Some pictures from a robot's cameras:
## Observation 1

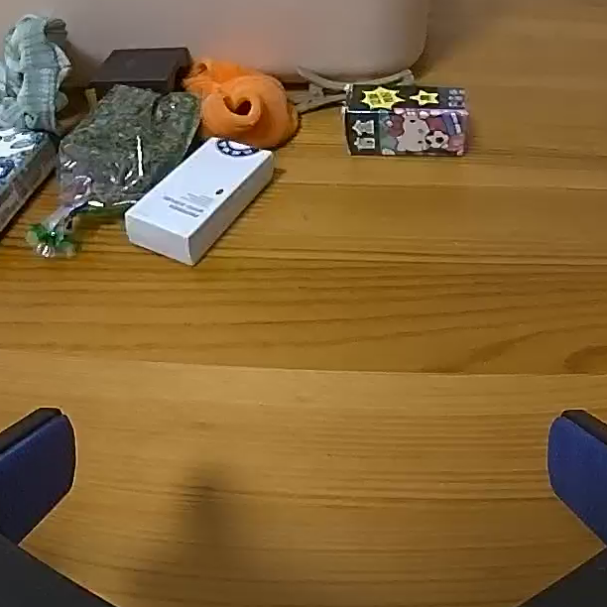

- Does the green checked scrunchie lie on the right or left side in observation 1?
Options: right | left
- left
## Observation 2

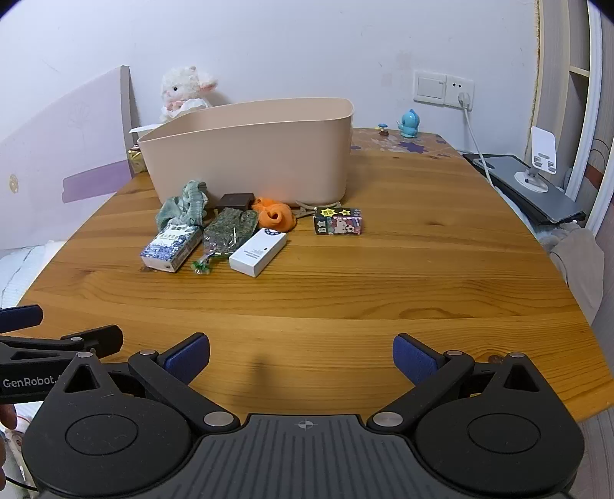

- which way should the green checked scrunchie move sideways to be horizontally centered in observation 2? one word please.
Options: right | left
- right
